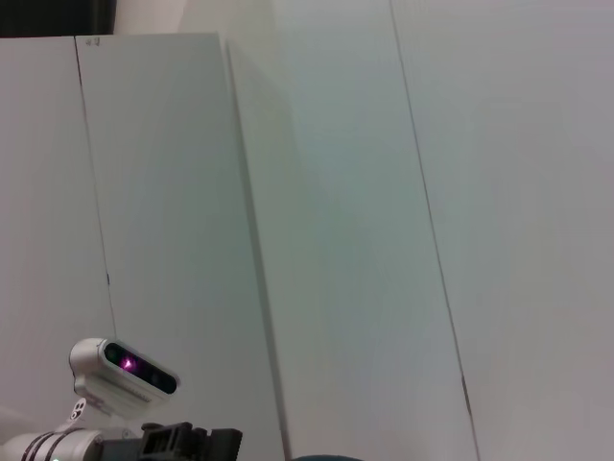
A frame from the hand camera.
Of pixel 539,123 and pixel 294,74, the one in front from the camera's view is pixel 539,123.
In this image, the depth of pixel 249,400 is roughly 134.2 centimeters.
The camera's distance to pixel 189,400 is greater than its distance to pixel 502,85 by 73.7 centimeters.
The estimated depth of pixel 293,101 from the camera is 105.9 centimeters.
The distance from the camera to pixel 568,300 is 53.1 centimeters.
